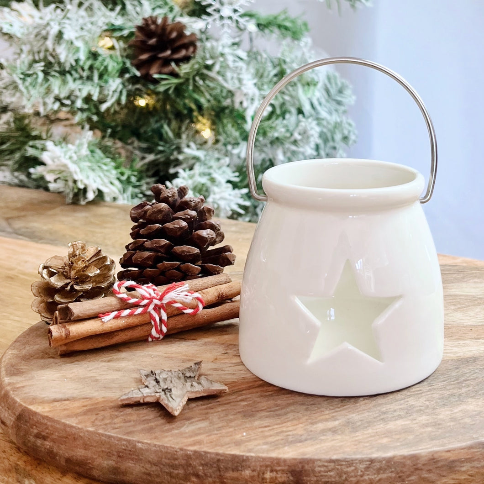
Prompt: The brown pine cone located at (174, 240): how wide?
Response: About 0.050 m across.

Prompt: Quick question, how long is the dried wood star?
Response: 0.040 m or so.

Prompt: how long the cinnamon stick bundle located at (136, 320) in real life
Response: Roughly 0.083 m.

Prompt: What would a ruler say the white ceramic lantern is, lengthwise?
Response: About 0.130 m.

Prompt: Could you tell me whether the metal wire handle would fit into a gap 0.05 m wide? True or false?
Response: False

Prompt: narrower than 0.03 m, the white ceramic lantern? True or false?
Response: False

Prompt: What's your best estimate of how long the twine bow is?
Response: 0.046 m, roughly.

